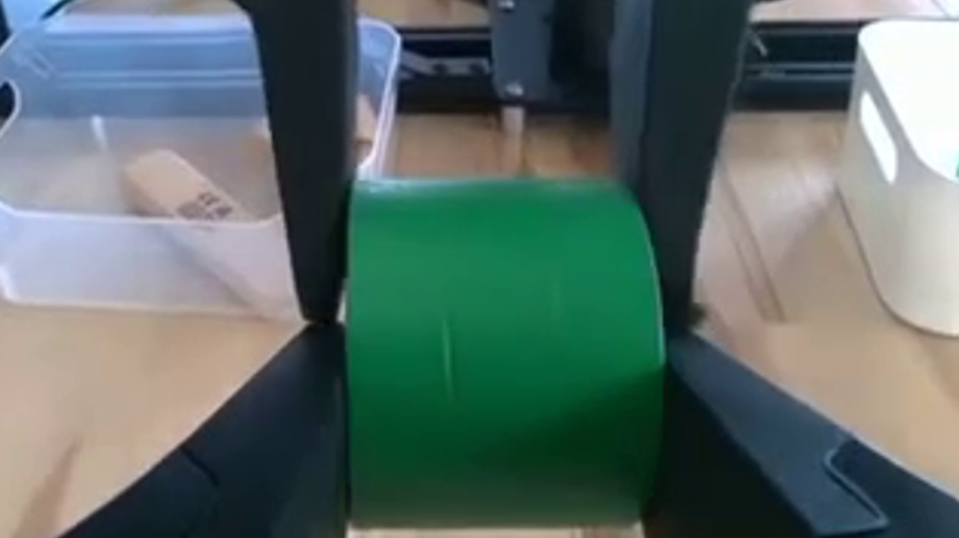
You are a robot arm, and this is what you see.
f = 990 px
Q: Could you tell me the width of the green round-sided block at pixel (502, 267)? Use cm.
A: Somewhere near 3 cm.
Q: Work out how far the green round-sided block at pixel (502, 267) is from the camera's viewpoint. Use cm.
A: That's 10 cm.
